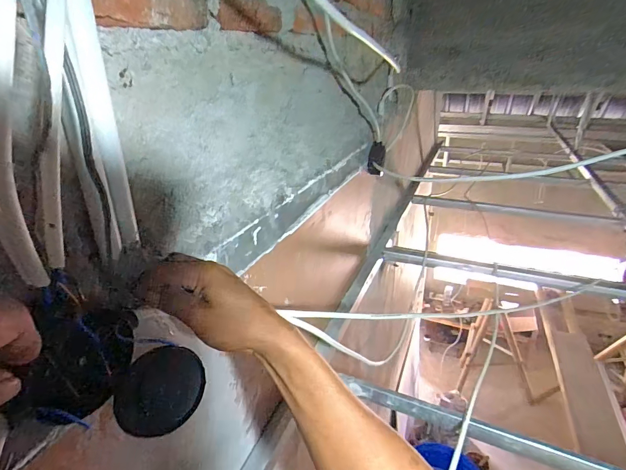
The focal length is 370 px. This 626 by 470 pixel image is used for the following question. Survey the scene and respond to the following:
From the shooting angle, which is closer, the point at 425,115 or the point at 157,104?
the point at 157,104

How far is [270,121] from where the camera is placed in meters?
0.584

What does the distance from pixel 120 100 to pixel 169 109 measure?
0.201ft

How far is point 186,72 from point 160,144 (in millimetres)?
95

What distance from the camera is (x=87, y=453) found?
32.9cm

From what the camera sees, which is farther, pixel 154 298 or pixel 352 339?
pixel 352 339

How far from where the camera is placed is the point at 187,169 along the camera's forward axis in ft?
1.418

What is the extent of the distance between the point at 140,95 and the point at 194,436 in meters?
0.409

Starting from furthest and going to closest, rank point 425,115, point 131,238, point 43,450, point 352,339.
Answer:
point 425,115 → point 352,339 → point 131,238 → point 43,450

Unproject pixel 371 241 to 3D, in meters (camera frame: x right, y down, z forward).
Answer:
(0.187, 0.020, 1.190)

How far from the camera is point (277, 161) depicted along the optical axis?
0.596 metres

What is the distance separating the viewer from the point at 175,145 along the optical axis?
41.6 cm

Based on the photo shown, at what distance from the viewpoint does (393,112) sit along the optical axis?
119.2 cm

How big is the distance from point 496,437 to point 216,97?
720 mm

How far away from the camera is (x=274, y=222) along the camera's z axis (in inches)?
23.03

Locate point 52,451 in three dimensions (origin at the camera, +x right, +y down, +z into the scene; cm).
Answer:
(-20.9, 17.4, 29.8)

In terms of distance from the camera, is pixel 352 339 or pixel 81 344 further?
pixel 352 339

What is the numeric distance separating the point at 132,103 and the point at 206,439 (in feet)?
1.408

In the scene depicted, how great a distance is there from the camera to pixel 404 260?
124.1cm

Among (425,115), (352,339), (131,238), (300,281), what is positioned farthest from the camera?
(425,115)

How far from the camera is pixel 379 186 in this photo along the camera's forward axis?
1.184 metres

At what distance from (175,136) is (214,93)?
0.297ft

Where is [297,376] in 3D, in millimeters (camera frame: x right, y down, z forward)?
(-14, 124, 327)
